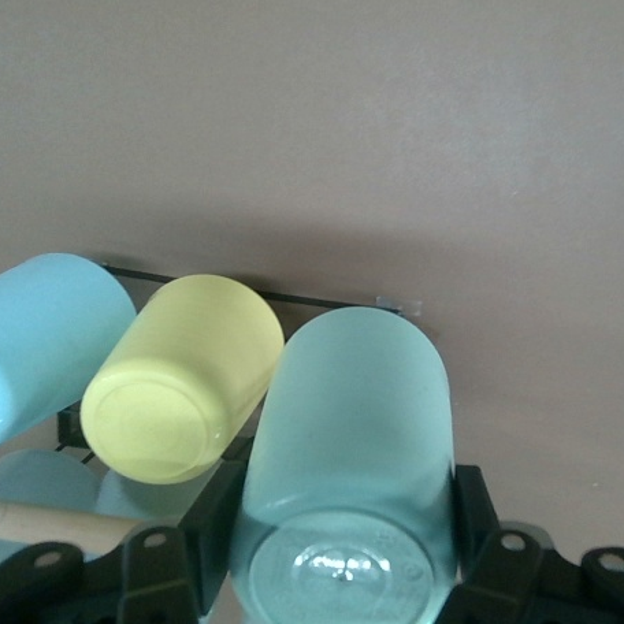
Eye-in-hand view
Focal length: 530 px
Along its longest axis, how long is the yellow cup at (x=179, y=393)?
3.8in
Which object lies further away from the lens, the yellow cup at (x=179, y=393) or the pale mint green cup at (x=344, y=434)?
the yellow cup
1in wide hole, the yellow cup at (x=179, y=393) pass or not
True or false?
false
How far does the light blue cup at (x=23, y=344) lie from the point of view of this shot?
8.5in
